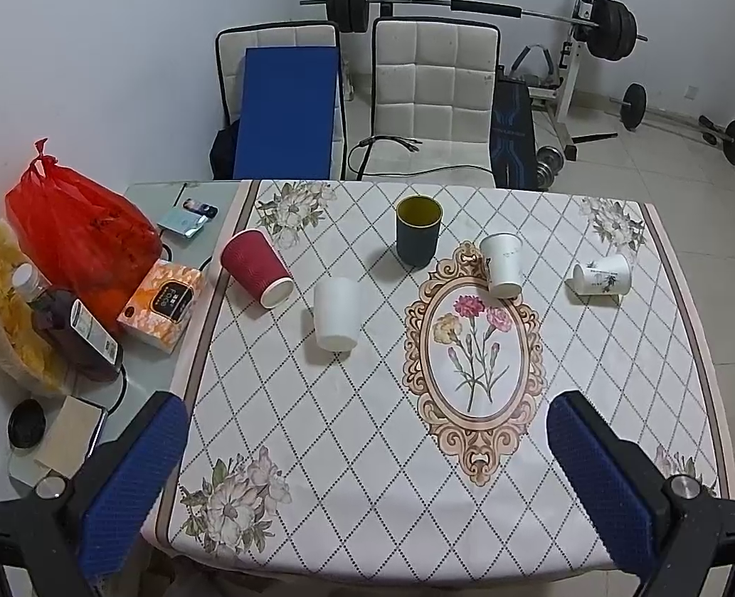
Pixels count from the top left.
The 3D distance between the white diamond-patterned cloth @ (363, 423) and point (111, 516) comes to 541 mm.
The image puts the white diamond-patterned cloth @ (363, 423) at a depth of 602 mm.
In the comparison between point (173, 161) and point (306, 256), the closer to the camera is point (306, 256).
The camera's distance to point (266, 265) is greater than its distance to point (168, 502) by 158 mm.
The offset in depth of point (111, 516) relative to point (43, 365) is -451 mm.
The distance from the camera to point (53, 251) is 570 mm.
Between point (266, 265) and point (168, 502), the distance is 398 mm.
